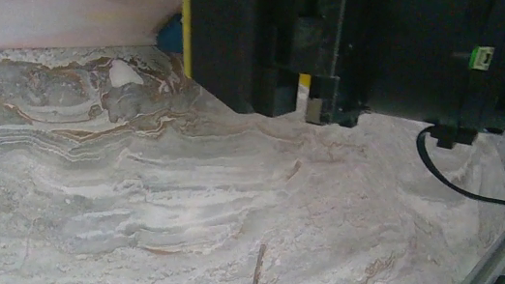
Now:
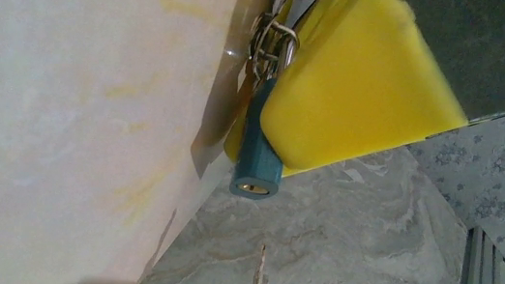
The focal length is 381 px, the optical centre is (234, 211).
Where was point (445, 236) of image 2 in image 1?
[490, 206]
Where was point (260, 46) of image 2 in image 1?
moved
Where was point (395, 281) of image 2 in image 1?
[419, 219]
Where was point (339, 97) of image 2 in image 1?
out of view
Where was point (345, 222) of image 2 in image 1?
[389, 152]
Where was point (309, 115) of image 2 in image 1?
out of view
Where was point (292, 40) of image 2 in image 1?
out of view
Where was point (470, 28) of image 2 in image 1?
out of view
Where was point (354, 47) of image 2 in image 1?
out of view
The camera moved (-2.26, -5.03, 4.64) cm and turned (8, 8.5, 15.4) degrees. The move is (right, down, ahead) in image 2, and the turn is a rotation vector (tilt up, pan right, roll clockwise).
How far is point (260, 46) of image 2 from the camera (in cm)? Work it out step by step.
In image 1: it moved, so can't triangulate
Depth: about 10.1 cm
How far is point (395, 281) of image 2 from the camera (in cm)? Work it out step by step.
In image 1: (419, 219)
Lens distortion: small
Without the rotation = (419, 219) rotated by (-8, -8.5, -15.4) degrees = (357, 230)
Disparity in y = 230 - 281 = -51 px
Pixels from centre = 230 - 211 = 19 px
Depth = (focal length * move down - pixels from centre * move ahead) / disparity = (381 * (-5.03) - 19 * 4.64) / (-51) = (-1916.43 - 88.16) / (-51) = -2004.59 / (-51) = 39.3 cm
